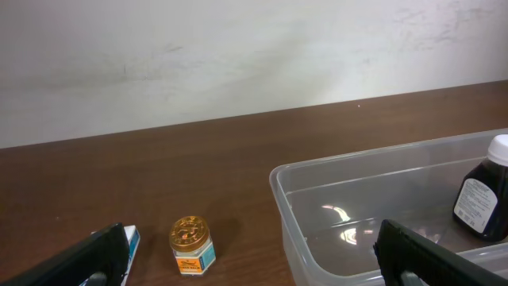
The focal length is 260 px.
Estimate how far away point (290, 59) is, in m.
0.59
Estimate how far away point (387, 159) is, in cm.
27.8
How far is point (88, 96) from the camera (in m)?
0.55
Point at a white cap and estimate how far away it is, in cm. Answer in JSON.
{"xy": [494, 158], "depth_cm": 24.9}
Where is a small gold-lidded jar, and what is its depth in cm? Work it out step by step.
Position in the image: (191, 243)
Edges: (173, 250), (211, 241)
Span in pixels = sqrt((211 - 173)^2 + (250 - 241)^2) = 39 px
Real span: about 3.7 cm
Depth = focal length * real span / span in pixels = 260 * 3.7 / 39 = 24.7 cm
